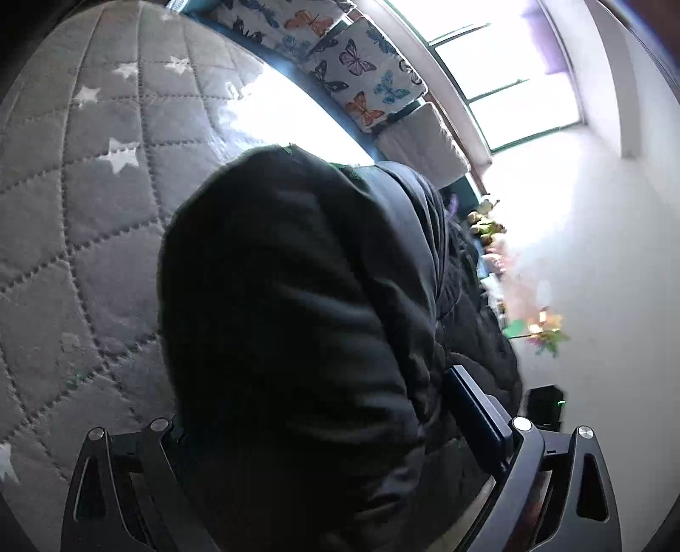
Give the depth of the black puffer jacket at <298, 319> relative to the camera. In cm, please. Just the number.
6.6

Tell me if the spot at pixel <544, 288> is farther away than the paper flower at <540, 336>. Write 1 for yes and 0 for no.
1

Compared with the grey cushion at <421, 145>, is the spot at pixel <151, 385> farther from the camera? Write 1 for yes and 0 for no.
0

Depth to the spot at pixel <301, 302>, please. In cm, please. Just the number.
6.7

